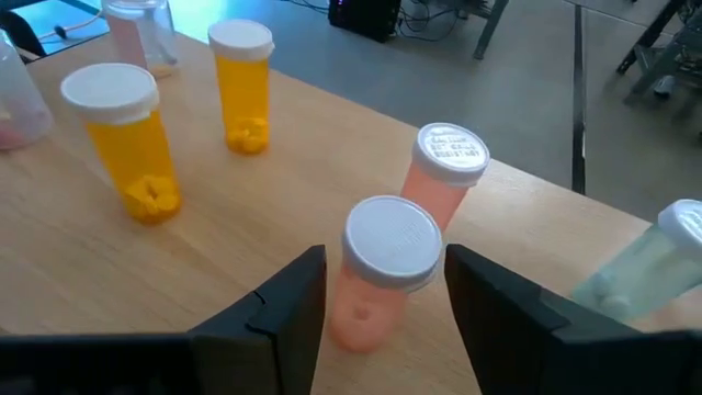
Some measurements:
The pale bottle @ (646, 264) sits 13 centimetres from the camera.
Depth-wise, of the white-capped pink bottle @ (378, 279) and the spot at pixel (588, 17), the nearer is the white-capped pink bottle @ (378, 279).
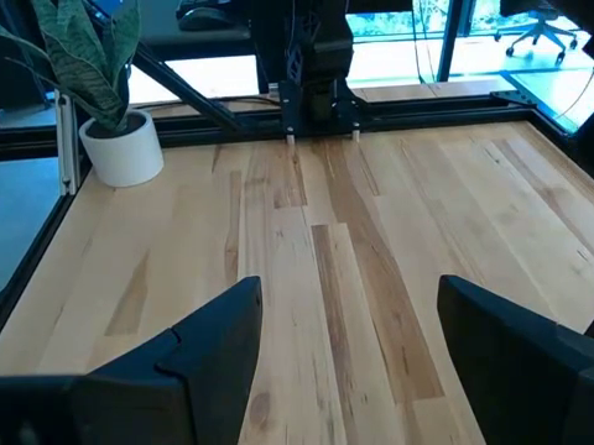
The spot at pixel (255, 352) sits 10 centimetres from the camera.
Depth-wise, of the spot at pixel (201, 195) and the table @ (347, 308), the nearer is the table @ (347, 308).
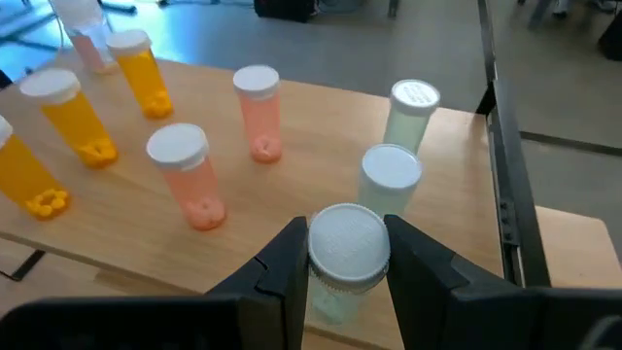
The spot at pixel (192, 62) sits 212 centimetres from the camera.
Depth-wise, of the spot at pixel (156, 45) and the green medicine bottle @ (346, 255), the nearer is the green medicine bottle @ (346, 255).
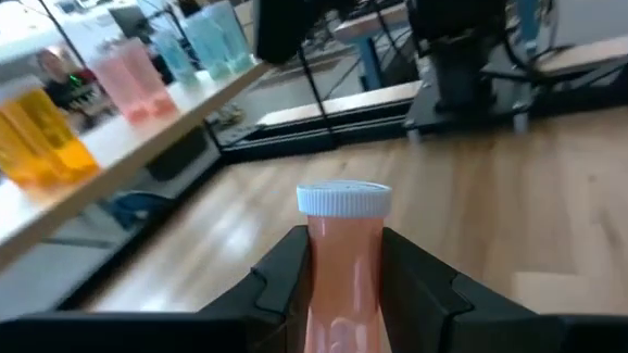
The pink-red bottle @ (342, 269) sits 9 centimetres from the camera.
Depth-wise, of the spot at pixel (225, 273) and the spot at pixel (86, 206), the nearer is the spot at pixel (86, 206).
